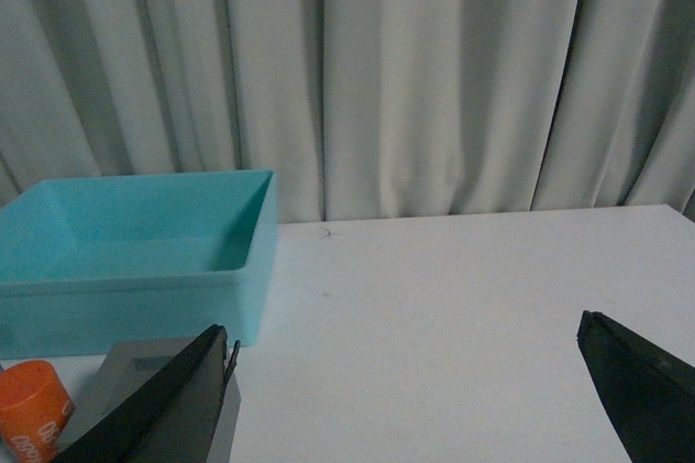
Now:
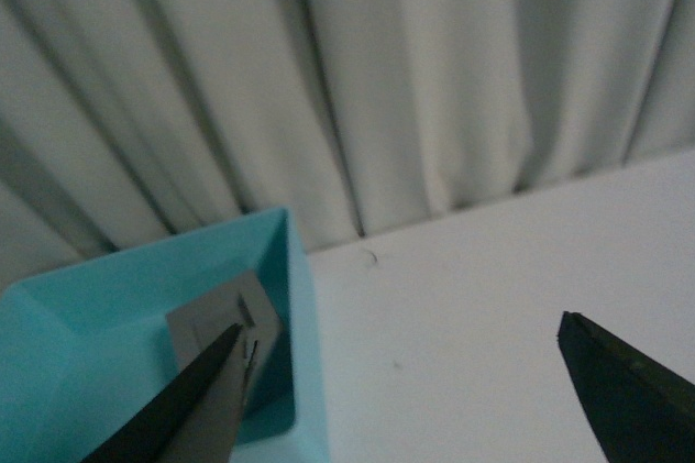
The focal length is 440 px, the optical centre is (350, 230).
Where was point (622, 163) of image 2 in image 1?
[531, 211]
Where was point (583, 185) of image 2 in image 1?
[499, 219]
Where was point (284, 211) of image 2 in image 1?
[269, 173]
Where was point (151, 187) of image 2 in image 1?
[176, 131]
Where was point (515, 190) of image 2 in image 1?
[448, 213]
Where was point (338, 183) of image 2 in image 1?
[314, 167]
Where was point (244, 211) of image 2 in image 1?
[239, 169]
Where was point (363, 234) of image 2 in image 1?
[325, 219]
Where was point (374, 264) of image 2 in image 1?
[327, 236]
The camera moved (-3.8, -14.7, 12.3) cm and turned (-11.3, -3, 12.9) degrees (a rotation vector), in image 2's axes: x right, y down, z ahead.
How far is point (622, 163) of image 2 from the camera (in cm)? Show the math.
Match in image 1: (531, 211)
Lens distortion: small
With the camera's turn undone = (531, 211) rotated by (11.3, 3, -12.9) degrees = (546, 75)
Parallax in y = 75 − 163 = -88 px
Pixels from centre = 75 − 230 = -155 px
Depth = (focal length × move down − pixels from centre × move ahead) ÷ parallax = (440 × (-14.7) − (-155) × 12.3) ÷ (-88) = (-6468 − (-1906.5)) ÷ (-88) = -4561.5 ÷ (-88) = 51.8 cm
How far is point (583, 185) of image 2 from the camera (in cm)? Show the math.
Match in image 1: (499, 219)
Lens distortion: small
With the camera's turn undone = (499, 219) rotated by (11.3, 3, -12.9) degrees = (514, 92)
Parallax in y = 92 − 185 = -93 px
Pixels from centre = 92 − 230 = -138 px
Depth = (focal length × move down − pixels from centre × move ahead) ÷ parallax = (440 × (-14.7) − (-138) × 12.3) ÷ (-93) = (-6468 − (-1697.4)) ÷ (-93) = -4770.6 ÷ (-93) = 51.3 cm
